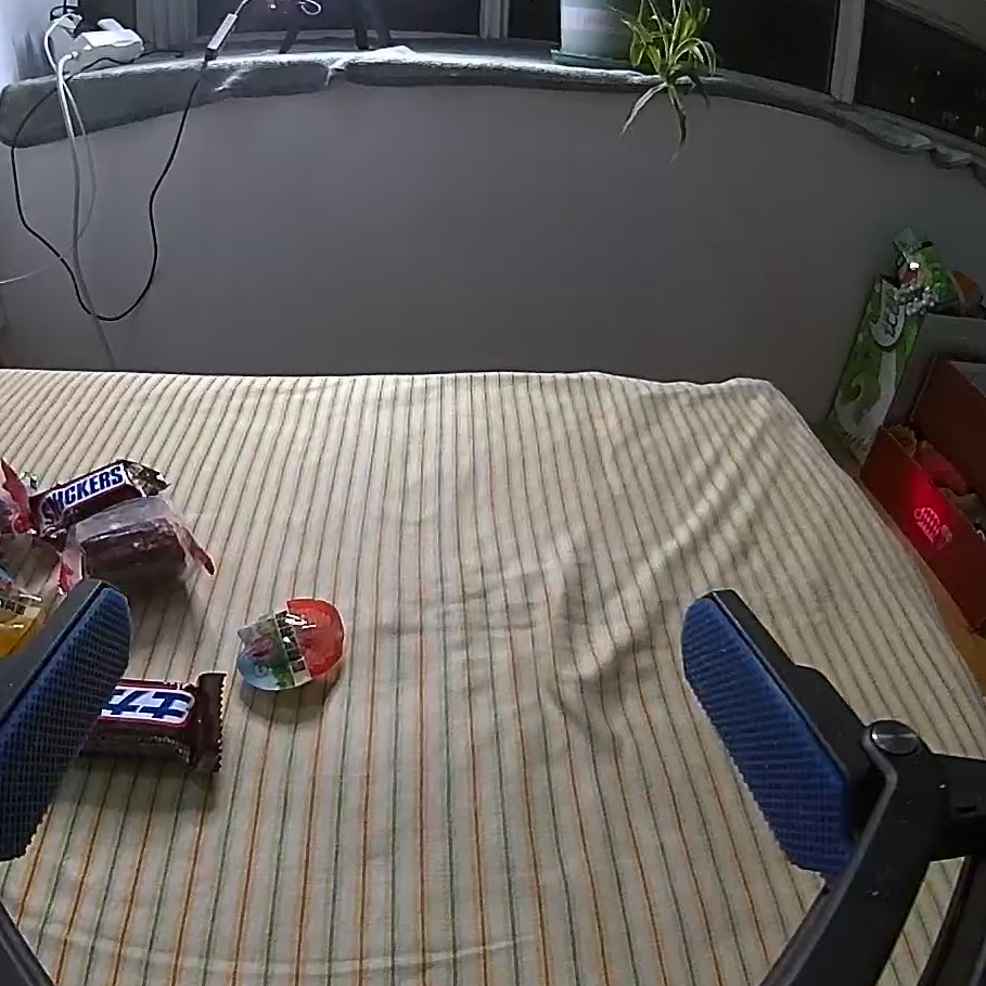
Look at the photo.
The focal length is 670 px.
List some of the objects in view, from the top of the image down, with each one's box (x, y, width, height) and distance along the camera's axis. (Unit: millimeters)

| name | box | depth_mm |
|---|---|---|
| white power strip | [54, 20, 90, 52] | 704 |
| chocolate bar | [31, 459, 136, 83] | 304 |
| brown packaged snack | [73, 496, 141, 94] | 270 |
| chocolate bar | [84, 671, 142, 101] | 206 |

